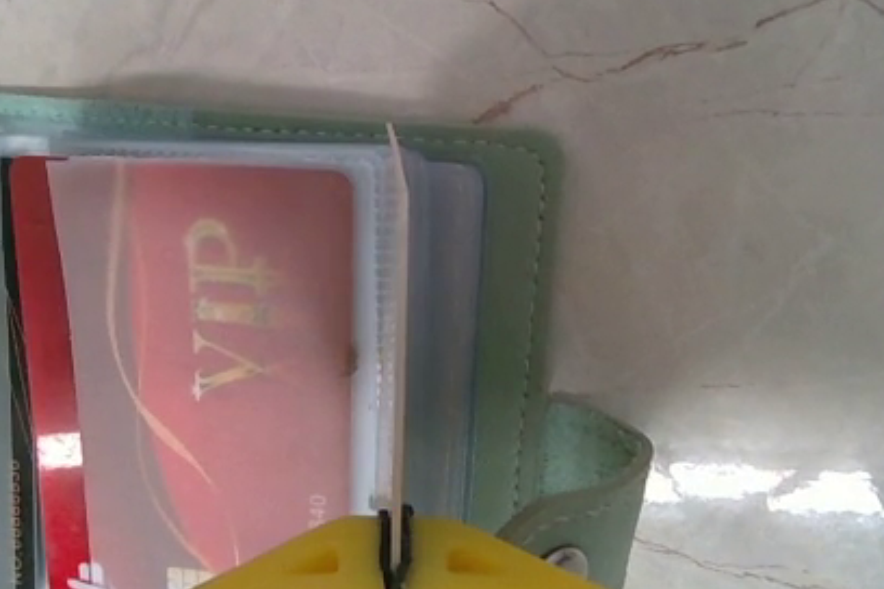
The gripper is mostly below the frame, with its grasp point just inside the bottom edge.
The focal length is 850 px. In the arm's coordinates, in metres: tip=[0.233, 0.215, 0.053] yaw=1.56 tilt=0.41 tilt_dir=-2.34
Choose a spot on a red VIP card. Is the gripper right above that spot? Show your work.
Red VIP card: pixel (206, 273)
Going straight down, the gripper lands at: (475, 426)
Offset right in the picture: about -0.039 m
Offset up in the picture: about 0.025 m
Picture right, in the arm's axes = (cos(yaw), sin(yaw)) = (cos(1.56), sin(1.56)) = (0.011, 1.000)
Picture up, in the arm's axes = (-sin(yaw), cos(yaw)) = (-1.000, 0.011)
Move = offset right * picture right + offset up * picture up = -0.039 * (0.011, 1.000) + 0.025 * (-1.000, 0.011) = (-0.025, -0.039) m
Goal = tip + move = (0.233, 0.215) + (-0.025, -0.039) = (0.208, 0.176) m
Distance to move = sqrt((-0.025)^2 + (-0.039)^2) = 0.046 m
Lined up (within 0.02 m)? 0.046 >= 0.02, so no
